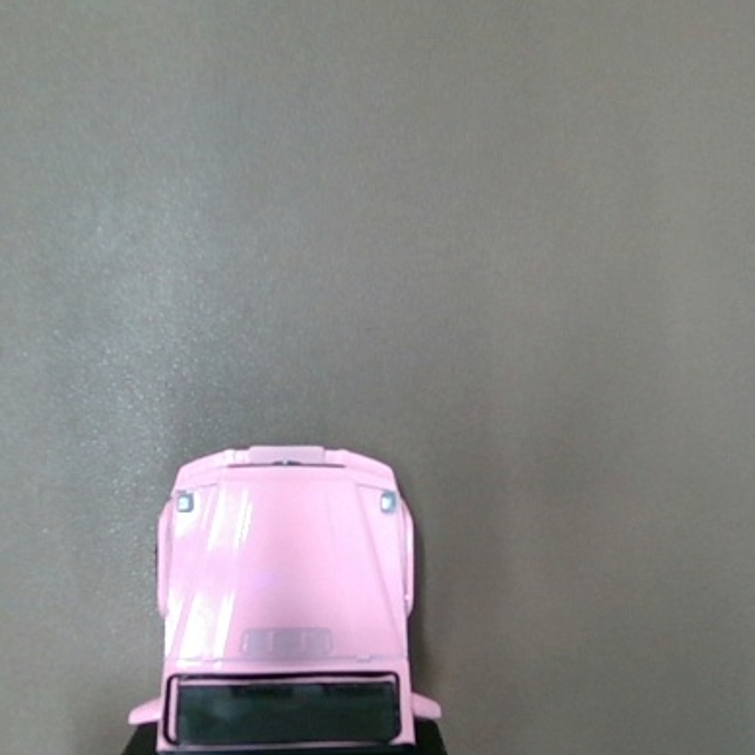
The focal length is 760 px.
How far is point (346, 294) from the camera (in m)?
0.17
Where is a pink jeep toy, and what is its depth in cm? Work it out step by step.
Pixel: (286, 542)
Edge pixels: (275, 446), (286, 747)
Size in pixels = sqrt((286 - 275)^2 + (747 - 446)^2) = 301 px
Actual size: about 5.8 cm
Depth = focal length * actual size / size in pixels = 760 * 5.8 / 301 = 14.6 cm
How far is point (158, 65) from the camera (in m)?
0.17
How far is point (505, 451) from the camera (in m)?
0.17
